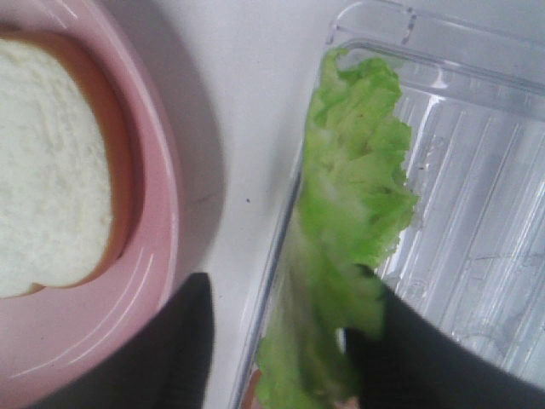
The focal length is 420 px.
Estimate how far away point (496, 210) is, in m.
0.170
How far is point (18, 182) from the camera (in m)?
0.150
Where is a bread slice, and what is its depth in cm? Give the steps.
Location: (66, 162)
Opposite edges: (66, 37), (66, 285)
Apparent size = 285 - 37 = 248 px
Physical size: about 8.9 cm
Depth = focal length * physical size / apparent size = 420 * 8.9 / 248 = 15.1 cm
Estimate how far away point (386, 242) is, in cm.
16.8
